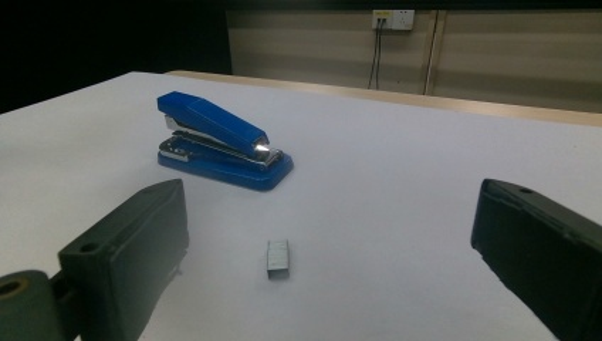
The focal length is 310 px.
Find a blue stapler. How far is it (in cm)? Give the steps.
Location: (217, 148)
Opposite edges: (213, 178), (230, 114)
Apparent size = √((230 − 213)² + (178 − 114)²) = 66 px
Actual size ≈ 5.9 cm
Depth = focal length × actual size ÷ apparent size = 310 × 5.9 ÷ 66 = 27.7 cm
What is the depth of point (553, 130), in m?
0.31
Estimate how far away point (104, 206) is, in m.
0.25
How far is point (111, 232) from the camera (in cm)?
6.4
